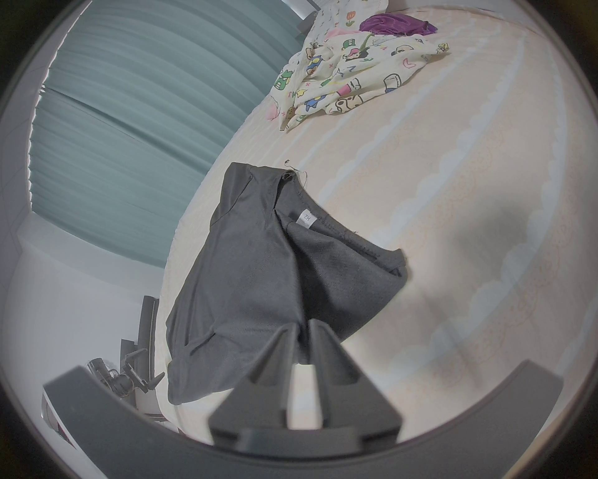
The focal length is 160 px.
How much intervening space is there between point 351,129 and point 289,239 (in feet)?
0.506

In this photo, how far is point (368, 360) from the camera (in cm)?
8.3

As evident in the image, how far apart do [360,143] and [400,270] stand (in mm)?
138

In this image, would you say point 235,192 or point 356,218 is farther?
point 235,192

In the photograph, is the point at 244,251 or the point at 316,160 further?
the point at 244,251

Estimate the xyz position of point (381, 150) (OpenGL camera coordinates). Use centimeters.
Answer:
(7.9, 8.4, -13.2)

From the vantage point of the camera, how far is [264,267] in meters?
0.175

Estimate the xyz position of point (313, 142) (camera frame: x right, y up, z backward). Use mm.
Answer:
(22, 140, -213)

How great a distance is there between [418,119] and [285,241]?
6.98 inches

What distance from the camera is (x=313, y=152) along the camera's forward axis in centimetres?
20.4

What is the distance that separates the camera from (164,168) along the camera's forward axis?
46.33 inches

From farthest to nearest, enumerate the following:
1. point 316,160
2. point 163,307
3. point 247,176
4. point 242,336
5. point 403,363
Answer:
point 163,307 → point 247,176 → point 316,160 → point 242,336 → point 403,363

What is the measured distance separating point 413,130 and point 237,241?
27.3 cm

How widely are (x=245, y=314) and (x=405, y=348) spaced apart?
155 mm

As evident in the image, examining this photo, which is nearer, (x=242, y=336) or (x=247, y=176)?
(x=242, y=336)

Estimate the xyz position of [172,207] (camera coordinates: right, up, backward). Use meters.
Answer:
(-1.375, 0.346, -1.465)

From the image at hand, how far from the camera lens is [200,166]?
1312 millimetres

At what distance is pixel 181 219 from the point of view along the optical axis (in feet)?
3.967

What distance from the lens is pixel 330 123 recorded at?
202 mm

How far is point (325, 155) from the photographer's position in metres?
0.184

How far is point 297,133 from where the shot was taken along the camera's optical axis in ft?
0.848

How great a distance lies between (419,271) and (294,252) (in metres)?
0.098

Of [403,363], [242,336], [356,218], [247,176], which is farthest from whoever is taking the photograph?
[247,176]
